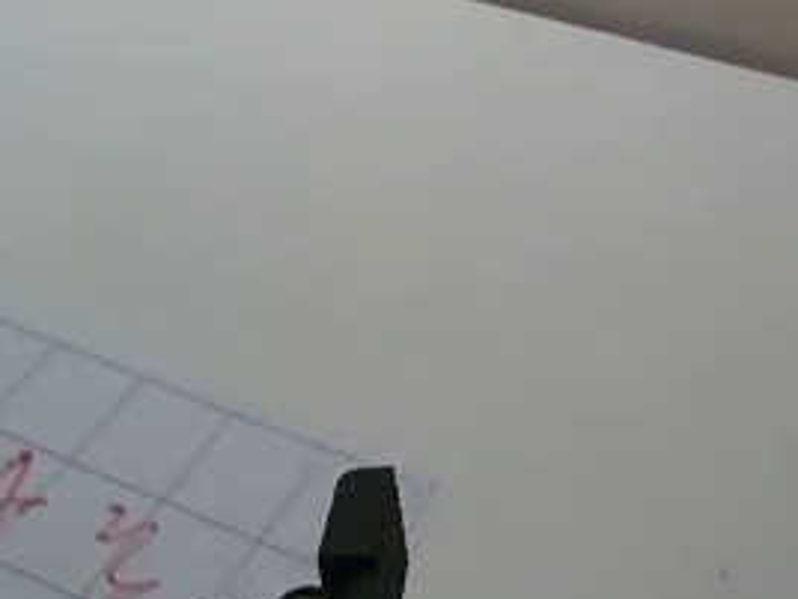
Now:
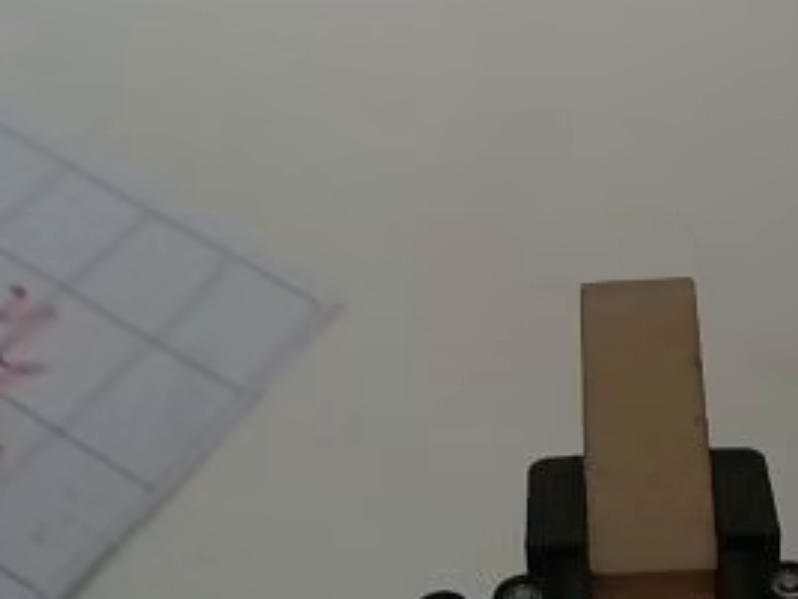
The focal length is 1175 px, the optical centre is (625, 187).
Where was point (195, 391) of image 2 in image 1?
hidden
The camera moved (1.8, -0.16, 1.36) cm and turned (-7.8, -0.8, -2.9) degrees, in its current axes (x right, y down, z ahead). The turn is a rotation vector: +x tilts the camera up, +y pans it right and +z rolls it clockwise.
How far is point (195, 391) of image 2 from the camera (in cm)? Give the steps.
In image 1: hidden, so can't triangulate
Estimated depth ≈ 26.9 cm
